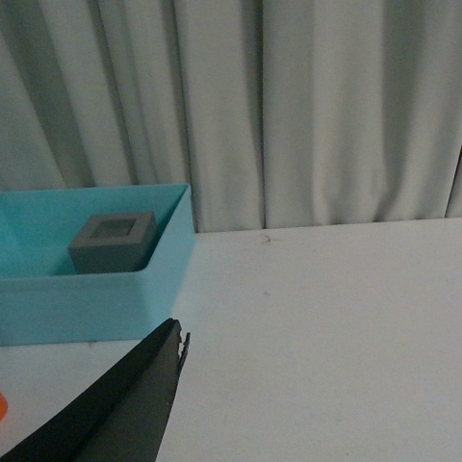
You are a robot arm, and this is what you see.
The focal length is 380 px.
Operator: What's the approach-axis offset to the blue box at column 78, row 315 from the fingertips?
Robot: 9.8 inches
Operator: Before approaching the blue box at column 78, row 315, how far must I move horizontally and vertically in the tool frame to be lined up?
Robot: 9.7 inches to the left / 8.8 inches down
